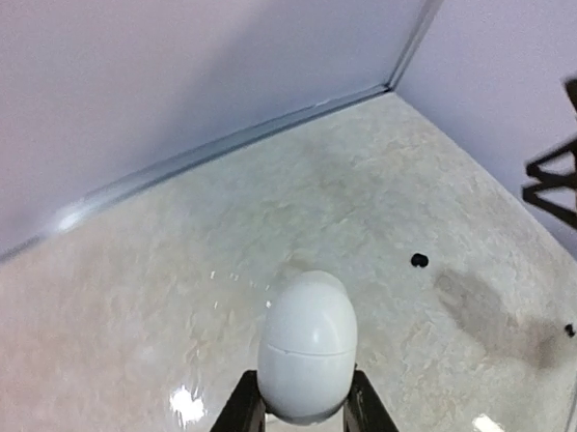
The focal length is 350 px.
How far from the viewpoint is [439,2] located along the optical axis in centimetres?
67.9

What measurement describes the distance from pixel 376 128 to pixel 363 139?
5.8 cm

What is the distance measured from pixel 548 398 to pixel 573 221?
1.137 feet

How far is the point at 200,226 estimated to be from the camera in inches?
17.53

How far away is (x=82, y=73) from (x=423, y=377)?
0.530m

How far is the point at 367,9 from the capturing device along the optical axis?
567mm

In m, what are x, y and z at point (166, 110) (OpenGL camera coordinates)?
(-0.162, 0.138, -0.433)

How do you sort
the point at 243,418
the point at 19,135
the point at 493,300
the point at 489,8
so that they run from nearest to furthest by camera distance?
the point at 243,418
the point at 19,135
the point at 493,300
the point at 489,8

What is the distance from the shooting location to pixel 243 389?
0.082 metres

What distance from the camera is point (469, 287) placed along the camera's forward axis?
50.4cm

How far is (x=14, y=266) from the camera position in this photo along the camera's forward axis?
334 mm

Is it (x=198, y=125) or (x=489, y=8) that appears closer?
(x=198, y=125)

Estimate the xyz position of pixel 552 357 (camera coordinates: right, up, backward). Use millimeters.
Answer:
(454, -252, -459)

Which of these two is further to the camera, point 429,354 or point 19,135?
point 429,354

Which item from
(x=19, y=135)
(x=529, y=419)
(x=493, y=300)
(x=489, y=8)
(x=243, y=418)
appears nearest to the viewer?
(x=243, y=418)

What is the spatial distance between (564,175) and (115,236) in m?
0.504

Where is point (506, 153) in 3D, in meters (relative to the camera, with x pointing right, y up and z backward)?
(0.532, 0.149, -0.738)

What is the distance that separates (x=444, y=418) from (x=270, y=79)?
55.5cm

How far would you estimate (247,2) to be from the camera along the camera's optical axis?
38.4cm

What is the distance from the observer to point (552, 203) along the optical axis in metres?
0.291

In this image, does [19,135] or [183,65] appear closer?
[19,135]

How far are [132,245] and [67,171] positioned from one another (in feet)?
0.410

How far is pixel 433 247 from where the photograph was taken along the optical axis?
535mm
